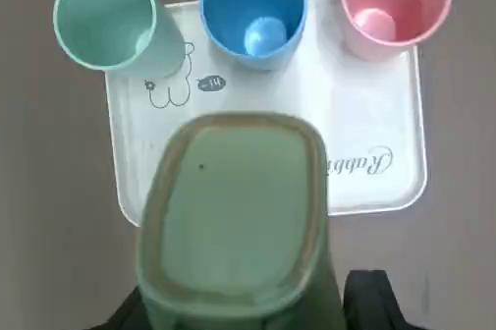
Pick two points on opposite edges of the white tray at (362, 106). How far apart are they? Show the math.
Actual span: about 30.9 cm
Opposite edges: (110, 119), (420, 93)
Span in the image = sqrt((420 - 110)^2 + (119 - 93)^2) = 311 px
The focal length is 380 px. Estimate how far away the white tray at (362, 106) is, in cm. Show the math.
Distance = focal length * actual span / span in the image = 380 * 30.9 / 311 = 37.8 cm
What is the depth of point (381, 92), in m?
0.373
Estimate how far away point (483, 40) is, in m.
0.369
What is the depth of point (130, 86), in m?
0.384
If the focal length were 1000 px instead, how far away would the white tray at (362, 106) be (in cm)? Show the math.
Distance = focal length * actual span / span in the image = 1000 * 30.9 / 311 = 99.4 cm
